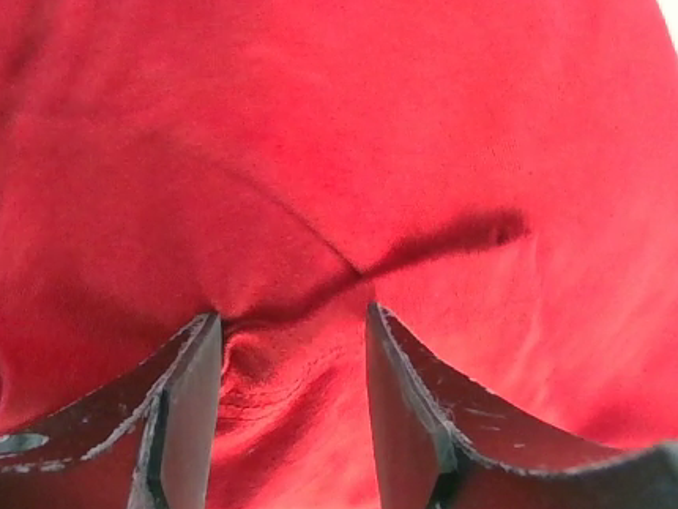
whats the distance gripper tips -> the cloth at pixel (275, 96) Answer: 5.4 centimeters
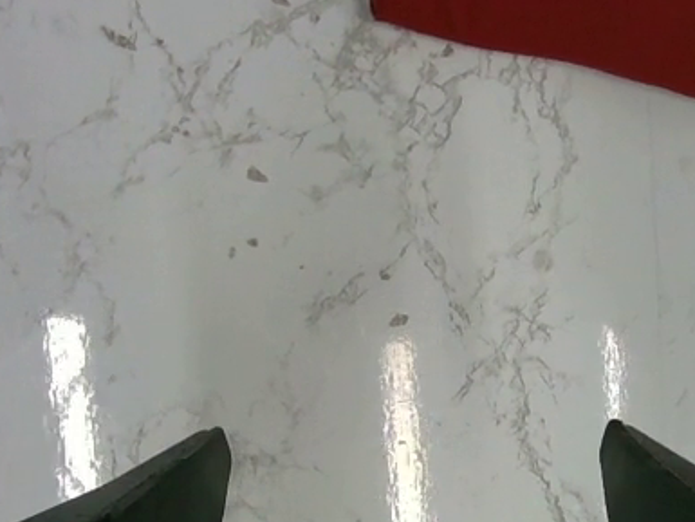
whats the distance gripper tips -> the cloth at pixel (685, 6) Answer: 37.8 centimeters
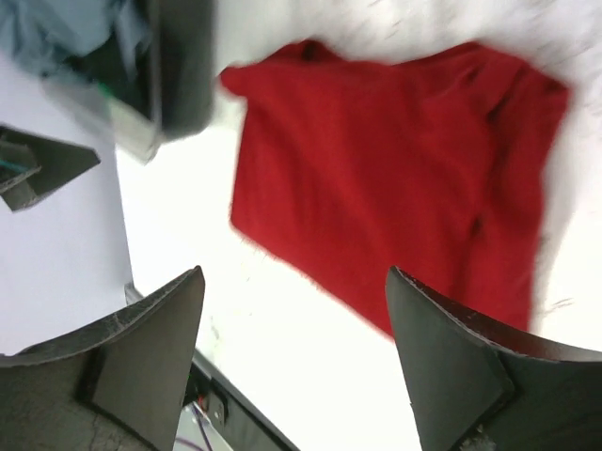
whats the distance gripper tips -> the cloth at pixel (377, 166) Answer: 12.5 centimeters
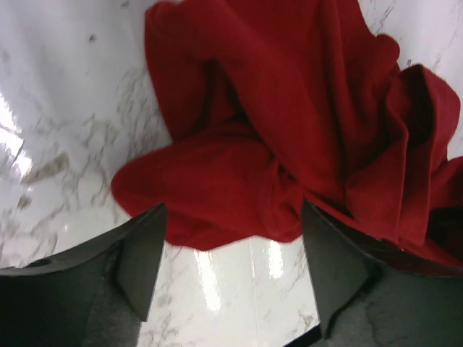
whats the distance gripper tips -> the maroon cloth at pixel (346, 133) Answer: 9.7 centimeters
